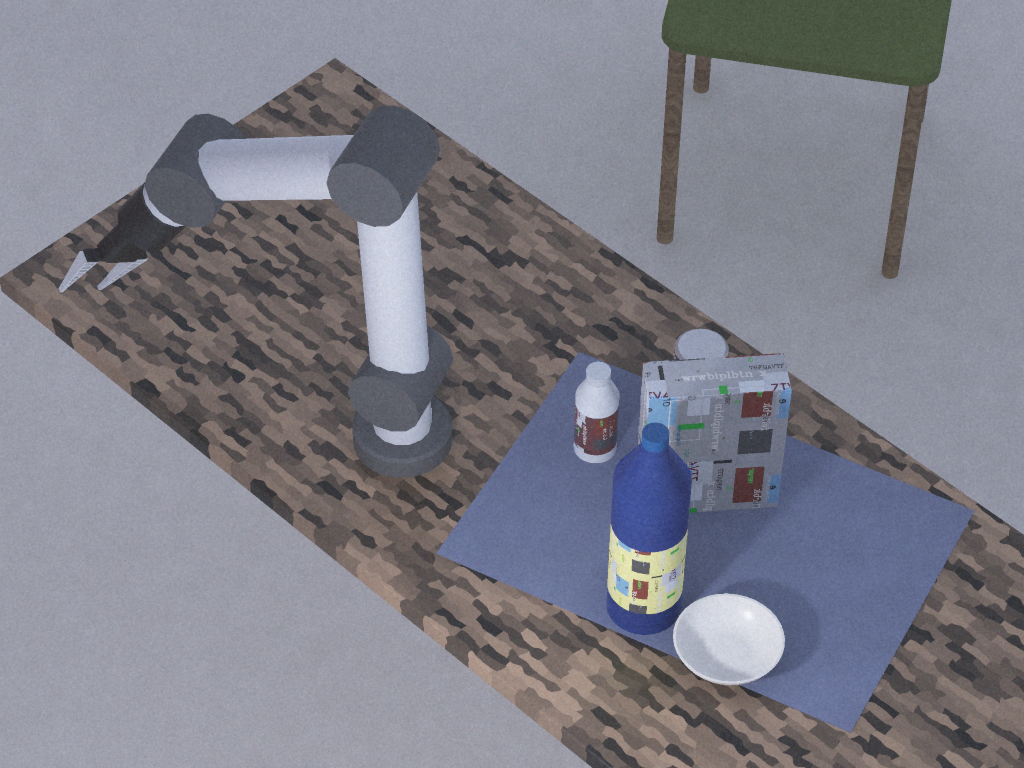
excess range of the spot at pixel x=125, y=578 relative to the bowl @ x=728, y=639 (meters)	1.03
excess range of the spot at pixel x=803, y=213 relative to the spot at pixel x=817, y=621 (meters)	1.54
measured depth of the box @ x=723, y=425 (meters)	3.43
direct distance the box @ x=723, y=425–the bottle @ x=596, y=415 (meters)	0.18
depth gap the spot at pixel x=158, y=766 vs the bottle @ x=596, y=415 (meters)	0.69
